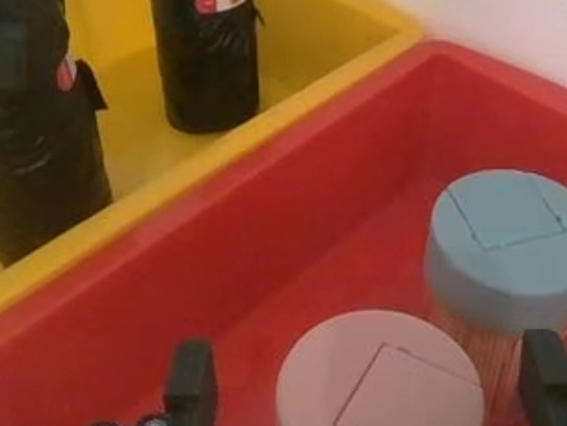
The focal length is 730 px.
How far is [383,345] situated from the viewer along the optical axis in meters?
0.177

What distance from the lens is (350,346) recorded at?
17.7 cm

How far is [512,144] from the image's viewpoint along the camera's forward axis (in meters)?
0.285

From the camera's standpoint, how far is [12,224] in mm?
266

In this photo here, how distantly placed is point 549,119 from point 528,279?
0.326 ft

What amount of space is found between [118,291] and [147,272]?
0.011 metres

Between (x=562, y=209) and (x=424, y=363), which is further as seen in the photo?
(x=562, y=209)

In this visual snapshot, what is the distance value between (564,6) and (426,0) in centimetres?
6.4

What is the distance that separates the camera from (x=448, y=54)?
0.290 meters

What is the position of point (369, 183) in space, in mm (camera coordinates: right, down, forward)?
(35, -12, 297)

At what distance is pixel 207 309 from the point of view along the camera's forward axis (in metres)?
0.258

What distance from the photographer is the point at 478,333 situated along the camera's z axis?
0.669 ft

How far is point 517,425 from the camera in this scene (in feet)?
0.772

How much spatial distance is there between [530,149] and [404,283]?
72mm

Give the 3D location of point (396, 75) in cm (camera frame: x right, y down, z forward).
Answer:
(4.4, -5.4, 28.2)

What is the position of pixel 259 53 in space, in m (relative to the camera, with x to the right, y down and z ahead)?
(-0.012, -0.081, 0.372)

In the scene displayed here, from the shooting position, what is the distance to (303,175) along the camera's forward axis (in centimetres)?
26.3

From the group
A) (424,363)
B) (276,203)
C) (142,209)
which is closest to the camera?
(424,363)

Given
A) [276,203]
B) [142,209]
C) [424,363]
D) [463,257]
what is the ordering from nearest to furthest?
[424,363] < [463,257] < [142,209] < [276,203]

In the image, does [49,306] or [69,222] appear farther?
[69,222]

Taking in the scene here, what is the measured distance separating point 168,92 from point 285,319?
0.131m

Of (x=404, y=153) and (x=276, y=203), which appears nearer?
(x=276, y=203)

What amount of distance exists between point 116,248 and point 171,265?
20 millimetres
